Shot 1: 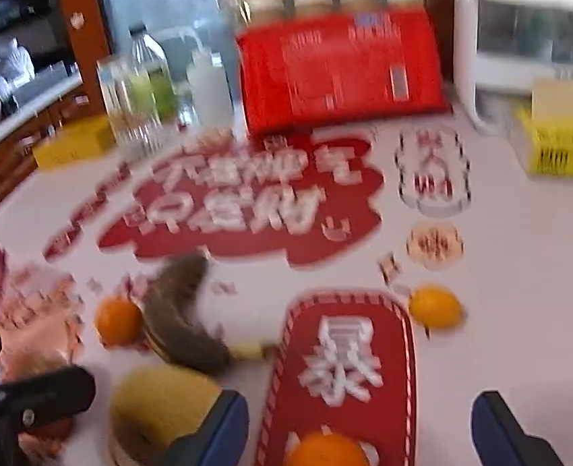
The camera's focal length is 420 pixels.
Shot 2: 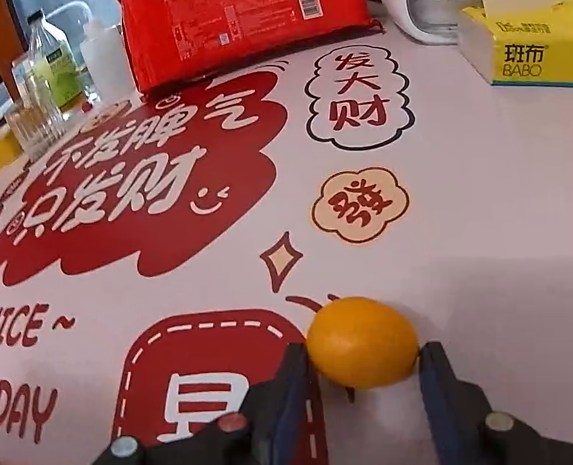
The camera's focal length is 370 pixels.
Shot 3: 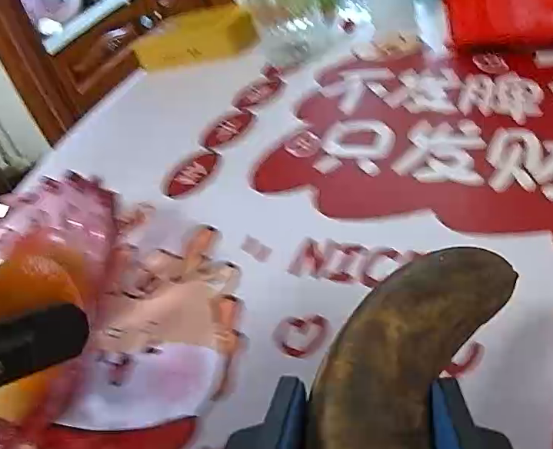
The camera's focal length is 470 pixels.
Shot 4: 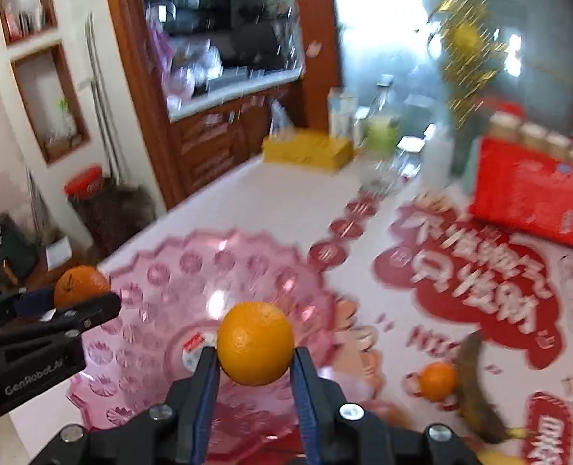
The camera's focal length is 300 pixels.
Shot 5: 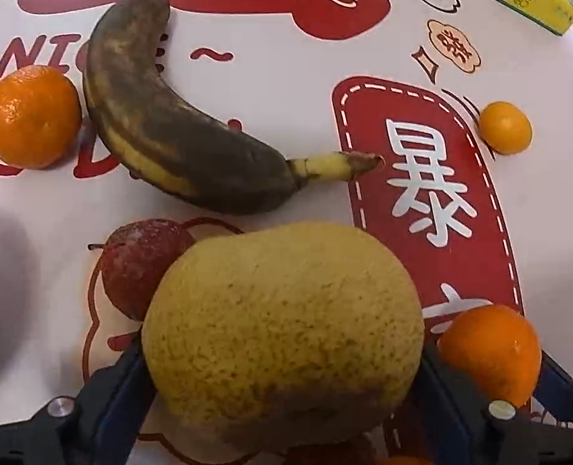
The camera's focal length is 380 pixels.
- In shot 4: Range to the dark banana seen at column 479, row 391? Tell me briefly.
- 21.4 cm, roughly.
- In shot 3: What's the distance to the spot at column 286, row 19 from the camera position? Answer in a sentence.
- It's roughly 52.9 cm from the lens.
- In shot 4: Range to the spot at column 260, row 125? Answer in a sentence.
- It's about 183.9 cm away.
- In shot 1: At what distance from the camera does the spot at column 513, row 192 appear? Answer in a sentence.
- I'd say 38.9 cm.
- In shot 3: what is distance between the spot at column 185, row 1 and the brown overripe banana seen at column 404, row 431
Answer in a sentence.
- It comes to 194.2 cm.
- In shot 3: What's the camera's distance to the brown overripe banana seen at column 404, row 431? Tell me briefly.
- Around 9.7 cm.
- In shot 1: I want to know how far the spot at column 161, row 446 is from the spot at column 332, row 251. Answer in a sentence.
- It comes to 22.6 cm.
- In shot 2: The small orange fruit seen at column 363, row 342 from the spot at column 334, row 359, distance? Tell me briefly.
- Estimated: 1.1 cm.
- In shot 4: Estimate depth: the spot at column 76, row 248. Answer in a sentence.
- The spot at column 76, row 248 sits about 117.2 cm away.
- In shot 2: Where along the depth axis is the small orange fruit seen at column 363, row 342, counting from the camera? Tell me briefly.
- 10.7 cm, roughly.
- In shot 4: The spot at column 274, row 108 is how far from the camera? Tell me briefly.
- About 190.0 cm from the camera.
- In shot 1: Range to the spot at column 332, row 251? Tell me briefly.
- About 36.0 cm from the camera.
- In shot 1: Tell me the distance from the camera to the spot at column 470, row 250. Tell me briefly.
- About 32.9 cm.
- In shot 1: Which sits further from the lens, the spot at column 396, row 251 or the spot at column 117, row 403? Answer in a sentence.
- My answer is the spot at column 396, row 251.
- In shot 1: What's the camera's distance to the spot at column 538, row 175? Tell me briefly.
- Looks like 40.0 cm.
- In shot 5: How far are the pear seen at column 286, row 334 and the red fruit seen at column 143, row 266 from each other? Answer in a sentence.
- My estimate is 5.3 cm.
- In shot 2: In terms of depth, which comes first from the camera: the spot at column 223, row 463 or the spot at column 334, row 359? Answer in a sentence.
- That would be the spot at column 223, row 463.
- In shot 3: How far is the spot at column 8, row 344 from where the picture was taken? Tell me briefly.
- Around 12.1 cm.
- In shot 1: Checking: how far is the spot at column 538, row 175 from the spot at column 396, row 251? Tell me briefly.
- About 21.3 cm apart.
